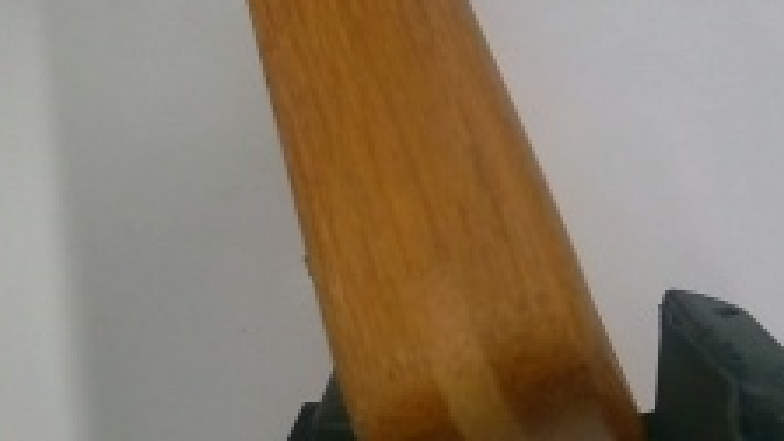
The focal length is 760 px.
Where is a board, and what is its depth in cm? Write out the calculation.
Position in the image: (421, 180)
Edges: (309, 264), (540, 173)
Apparent span = sqrt((540 - 309)^2 + (264 - 173)^2) = 248 px
Real span ≈ 2.3 cm
Distance from the camera = focal length * real span / apparent span = 760 * 2.3 / 248 = 7.0 cm
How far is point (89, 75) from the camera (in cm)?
21.6
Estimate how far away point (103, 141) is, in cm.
20.6
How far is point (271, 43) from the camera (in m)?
0.078
